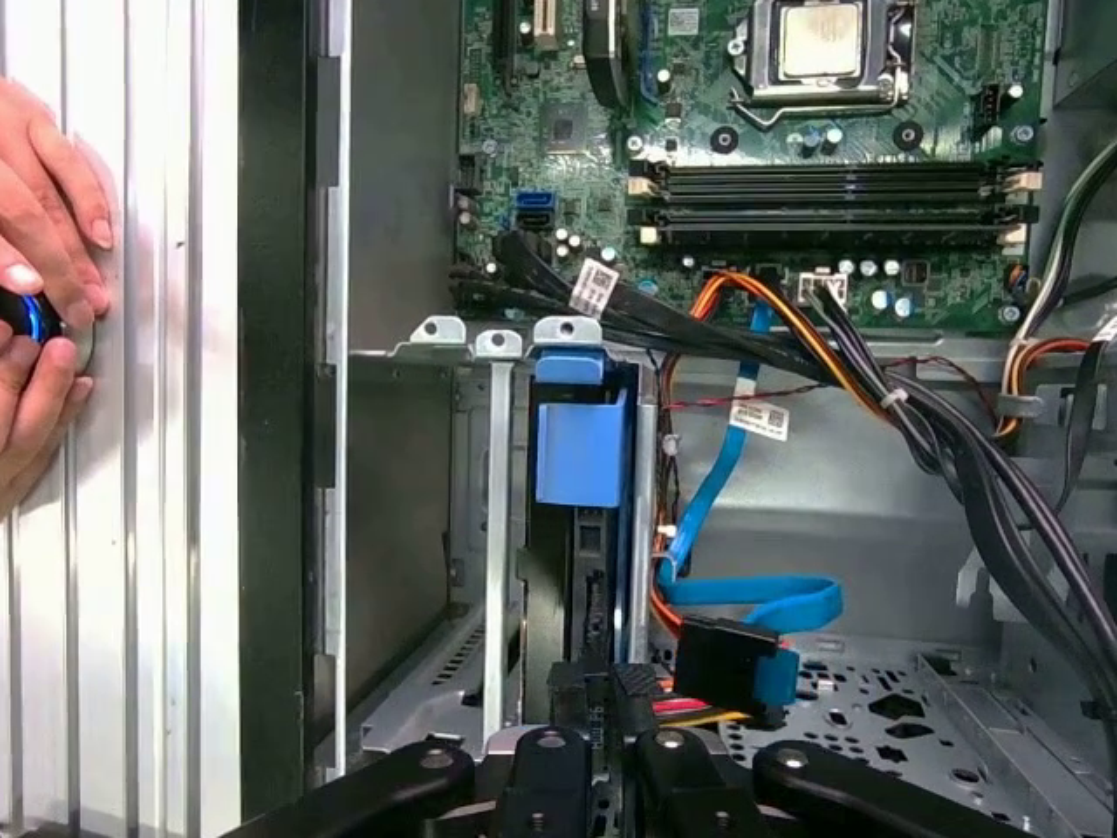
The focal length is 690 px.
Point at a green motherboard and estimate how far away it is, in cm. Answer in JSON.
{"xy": [536, 130], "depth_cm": 31.7}
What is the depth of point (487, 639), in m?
0.189
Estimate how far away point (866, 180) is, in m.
0.288
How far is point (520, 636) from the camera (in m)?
0.194
